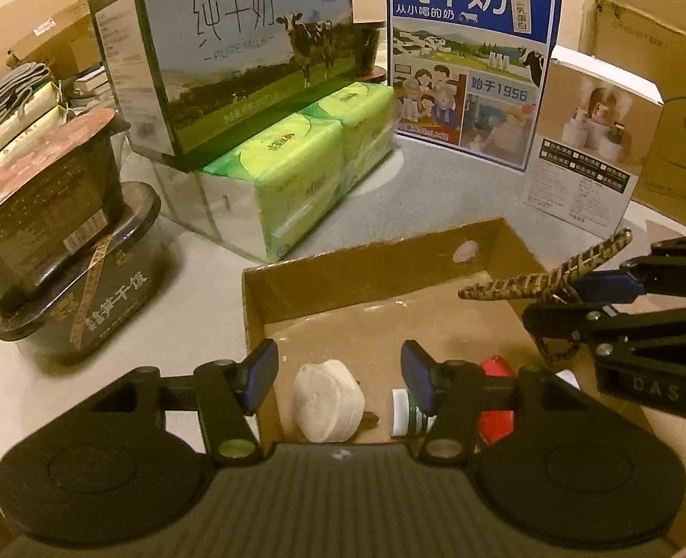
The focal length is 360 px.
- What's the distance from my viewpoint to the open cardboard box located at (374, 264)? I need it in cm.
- 26.4cm from the camera.
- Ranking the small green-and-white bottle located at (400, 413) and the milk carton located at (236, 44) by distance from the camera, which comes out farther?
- The farther one is the milk carton.
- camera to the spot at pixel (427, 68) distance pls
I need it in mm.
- Looks like 404mm.
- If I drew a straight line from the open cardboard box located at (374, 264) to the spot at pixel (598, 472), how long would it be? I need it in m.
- approx 0.226m
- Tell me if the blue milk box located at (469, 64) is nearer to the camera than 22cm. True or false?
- false
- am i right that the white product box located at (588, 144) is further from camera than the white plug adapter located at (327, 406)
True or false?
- true
